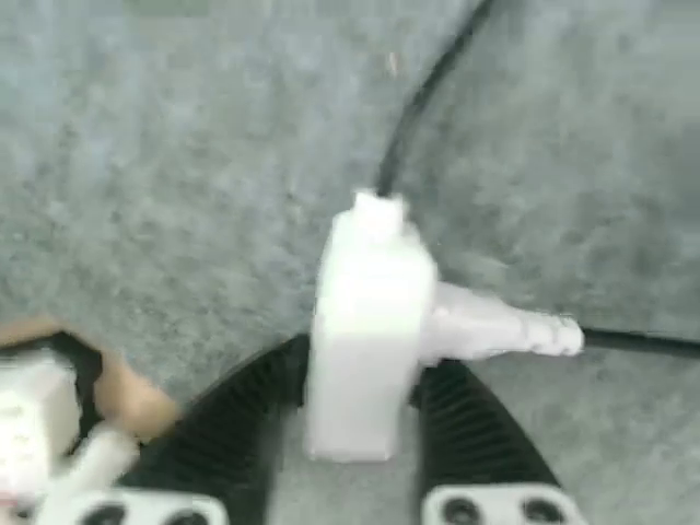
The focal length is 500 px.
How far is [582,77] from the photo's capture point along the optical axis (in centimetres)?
10.2

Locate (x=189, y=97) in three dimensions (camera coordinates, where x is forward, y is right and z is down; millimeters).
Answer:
(108, -34, -35)

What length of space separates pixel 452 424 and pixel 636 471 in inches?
4.24

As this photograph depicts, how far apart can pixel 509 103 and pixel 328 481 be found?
0.443 feet

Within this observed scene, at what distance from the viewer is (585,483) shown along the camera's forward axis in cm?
16.4

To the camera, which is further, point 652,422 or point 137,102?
point 652,422

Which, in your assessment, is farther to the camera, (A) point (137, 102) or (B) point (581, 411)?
(B) point (581, 411)

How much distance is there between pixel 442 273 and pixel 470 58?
51 mm

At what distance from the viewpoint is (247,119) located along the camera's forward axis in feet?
0.359

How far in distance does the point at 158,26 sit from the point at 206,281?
6.1 centimetres

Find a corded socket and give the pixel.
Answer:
(365,317)

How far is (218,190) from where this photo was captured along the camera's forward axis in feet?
0.388

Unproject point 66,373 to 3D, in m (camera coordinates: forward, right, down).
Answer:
(0.142, -0.079, 0.033)

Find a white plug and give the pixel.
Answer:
[498,327]

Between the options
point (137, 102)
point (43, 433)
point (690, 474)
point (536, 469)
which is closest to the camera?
point (536, 469)

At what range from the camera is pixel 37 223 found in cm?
12.6

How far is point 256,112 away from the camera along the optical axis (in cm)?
10.9

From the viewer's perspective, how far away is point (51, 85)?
10.9 cm

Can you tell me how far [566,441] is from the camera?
15.4cm
